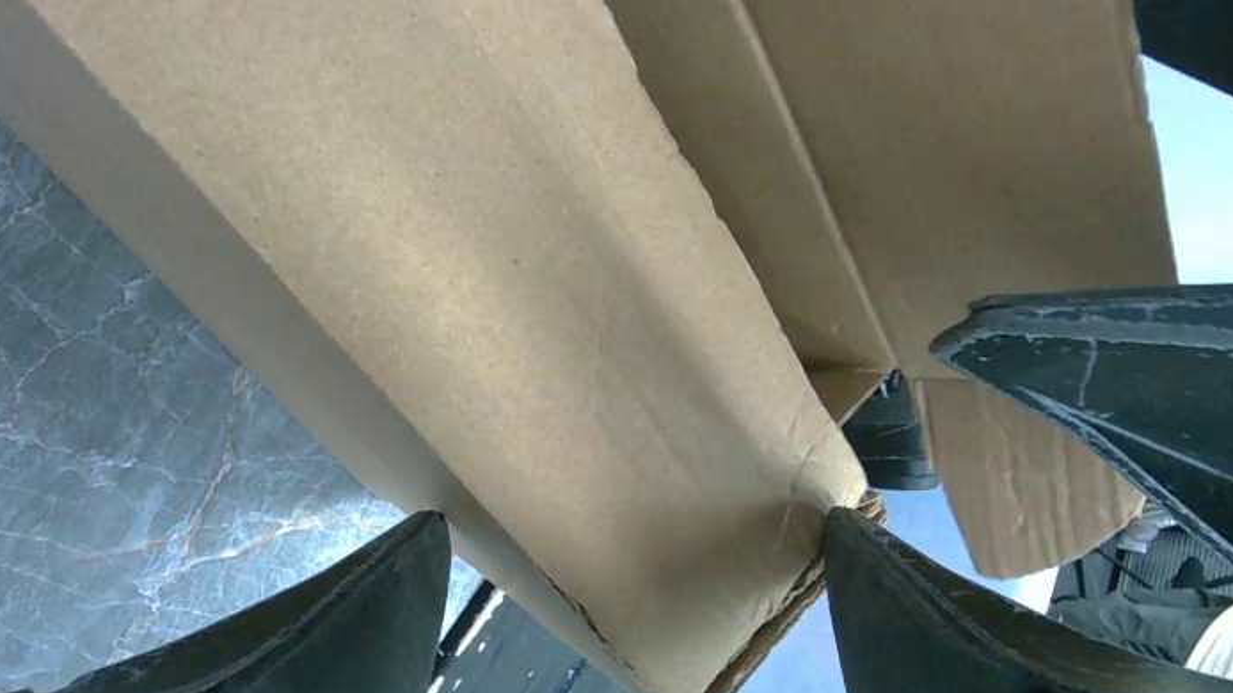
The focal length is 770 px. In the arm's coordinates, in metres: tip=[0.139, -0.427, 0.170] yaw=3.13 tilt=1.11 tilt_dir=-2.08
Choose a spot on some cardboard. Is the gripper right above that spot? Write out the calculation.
Cardboard: at (915, 137)
Going straight down, the gripper lands at: (633, 524)
Gap right in the picture ≈ 0.009 m
Gap up in the picture ≈ 0.063 m
Picture right, in the arm's axes = (cos(yaw), sin(yaw)) = (cos(3.13), sin(3.13)) = (-1.000, 0.012)
Picture up, in the arm's axes = (-sin(yaw), cos(yaw)) = (-0.012, -1.000)
Move = gap right × picture right + gap up × picture up = 0.009 × (-1.000, 0.012) + 0.063 × (-0.012, -1.000) = (-0.010, -0.063) m
New position = tip + move = (0.139, -0.427) + (-0.010, -0.063) = (0.129, -0.490) m
Length of the move = √((-0.010)² + (-0.063)²) = 0.064 m
Lined up (within 0.02 m)? 0.064 ≥ 0.02, so no
